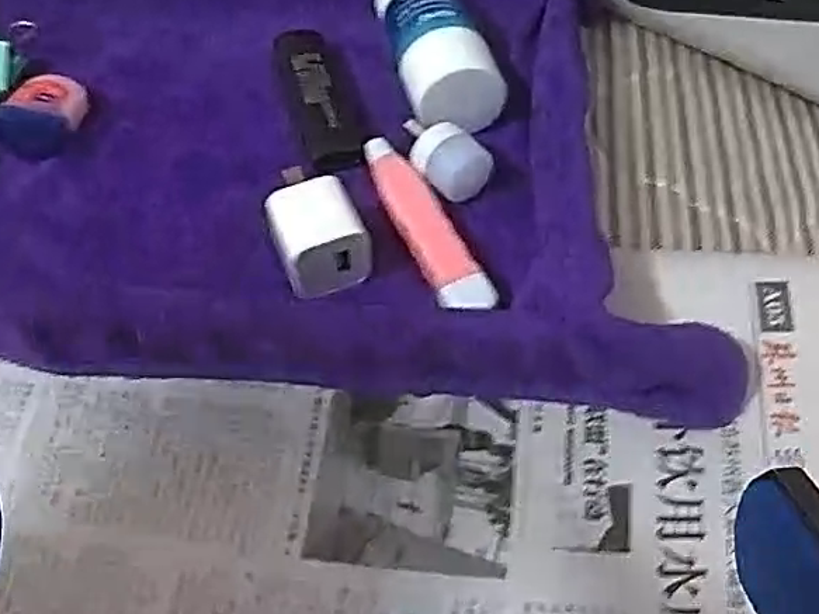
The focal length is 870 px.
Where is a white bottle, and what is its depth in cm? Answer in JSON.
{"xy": [436, 51], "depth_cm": 32.5}
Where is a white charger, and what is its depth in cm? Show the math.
Pixel: (318, 236)
Opposite edges: (277, 253), (360, 219)
Span in the image = sqrt((360 - 277)**2 + (253 - 219)**2) = 90 px
Physical span ~ 2.9 cm
Distance = focal length * physical span / span in the image = 870 * 2.9 / 90 = 28.0 cm
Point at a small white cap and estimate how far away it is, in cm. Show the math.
Pixel: (447, 160)
Opposite edges: (414, 124), (481, 190)
Span in the image = sqrt((481 - 414)**2 + (190 - 124)**2) = 94 px
Physical span ~ 3.4 cm
Distance = focal length * physical span / span in the image = 870 * 3.4 / 94 = 31.5 cm
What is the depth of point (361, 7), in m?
0.391
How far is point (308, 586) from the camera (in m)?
0.234
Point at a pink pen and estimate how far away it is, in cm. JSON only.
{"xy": [431, 229], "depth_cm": 29.7}
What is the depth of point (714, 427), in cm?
25.4
